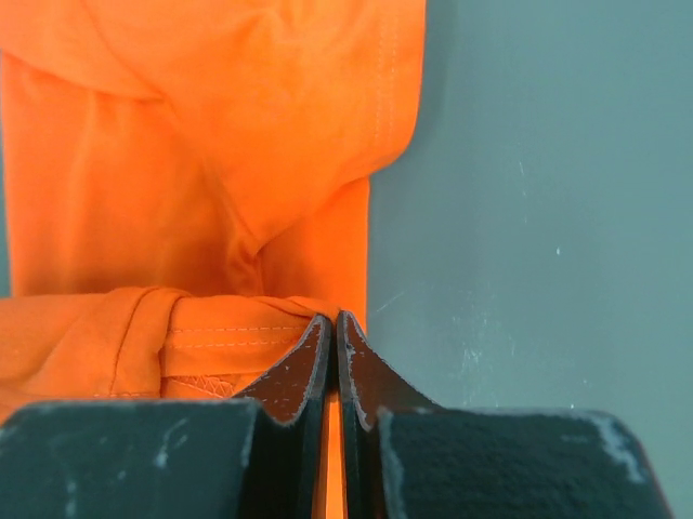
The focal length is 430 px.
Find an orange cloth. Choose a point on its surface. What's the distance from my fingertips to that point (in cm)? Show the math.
Where the fingertips would meet: at (335, 320), depth ≈ 14.9 cm
Orange cloth: at (196, 143), depth ≈ 19.8 cm
Ahead = object depth - fingertip depth = 19.8 - 14.9 = 4.9 cm
Right of the fingertips ≈ -6.7 cm
Down from the fingertips ≈ -7.6 cm
Total distance = √(ahead² + right² + down²) = √(4.9² + (-6.7)² + (-7.6)²) = 11.3 cm
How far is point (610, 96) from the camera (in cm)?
22.0
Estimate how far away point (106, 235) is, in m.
0.213
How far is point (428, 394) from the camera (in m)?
0.225
